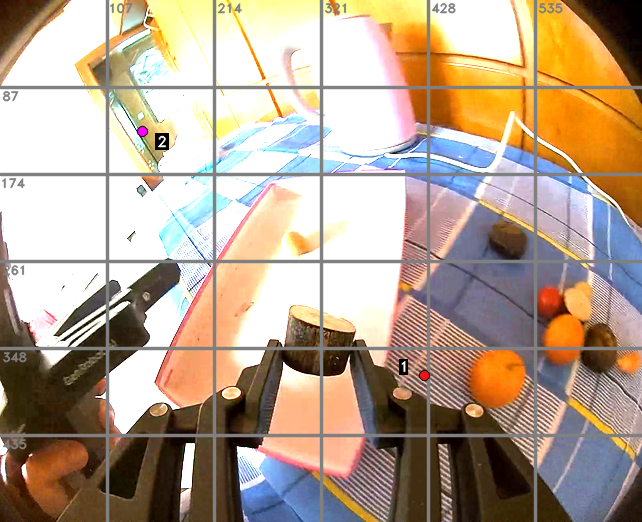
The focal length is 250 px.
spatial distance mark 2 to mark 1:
462.4 cm
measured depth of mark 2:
274.1 cm
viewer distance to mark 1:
15.8 cm
